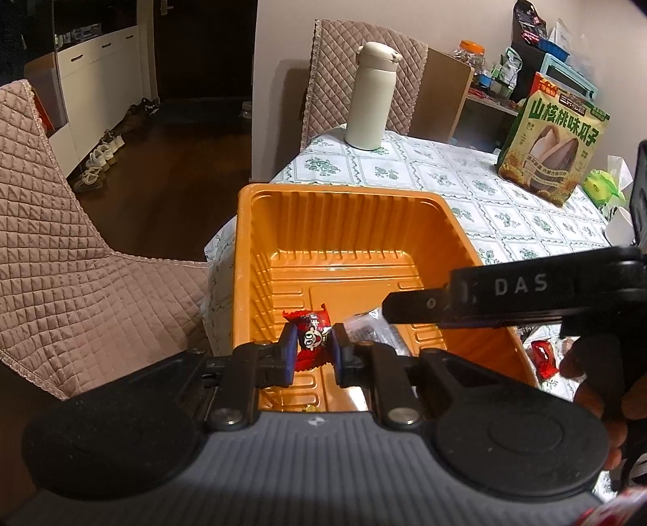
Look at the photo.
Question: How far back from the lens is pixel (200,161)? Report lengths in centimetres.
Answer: 174.1

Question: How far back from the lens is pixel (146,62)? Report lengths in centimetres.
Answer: 201.4

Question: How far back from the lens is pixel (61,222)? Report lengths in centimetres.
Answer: 47.7

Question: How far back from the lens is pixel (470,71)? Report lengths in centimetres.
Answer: 78.5

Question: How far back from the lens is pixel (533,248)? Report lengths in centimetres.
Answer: 38.1

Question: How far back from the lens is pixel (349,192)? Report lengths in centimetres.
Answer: 28.6

